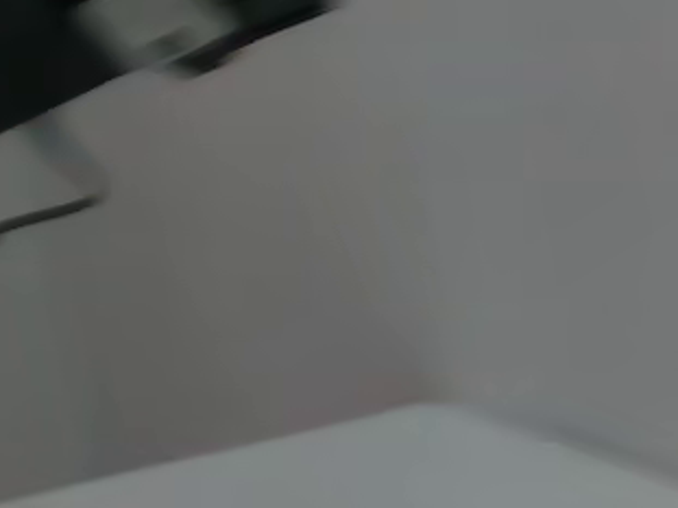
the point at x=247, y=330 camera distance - 985 mm.
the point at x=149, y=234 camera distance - 1103 mm.
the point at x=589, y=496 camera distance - 627 mm.
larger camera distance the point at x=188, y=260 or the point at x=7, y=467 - The point at x=7, y=467.
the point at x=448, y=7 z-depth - 716 mm.
